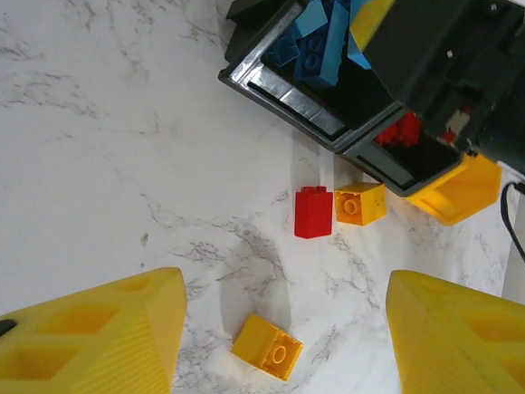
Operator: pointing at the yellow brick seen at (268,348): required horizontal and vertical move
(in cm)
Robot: 1.4 to the left, 16.7 down
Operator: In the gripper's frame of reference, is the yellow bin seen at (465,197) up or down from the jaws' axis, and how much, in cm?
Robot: 16.5 down
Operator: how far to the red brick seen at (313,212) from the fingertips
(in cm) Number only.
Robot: 20.5
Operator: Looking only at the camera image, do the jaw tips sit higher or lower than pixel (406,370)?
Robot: higher
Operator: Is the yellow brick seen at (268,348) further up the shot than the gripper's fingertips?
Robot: no
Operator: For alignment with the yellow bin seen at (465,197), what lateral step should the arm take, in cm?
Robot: 22.1 to the right
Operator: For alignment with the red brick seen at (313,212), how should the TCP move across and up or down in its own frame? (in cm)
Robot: 2.2 to the right, 10.0 down
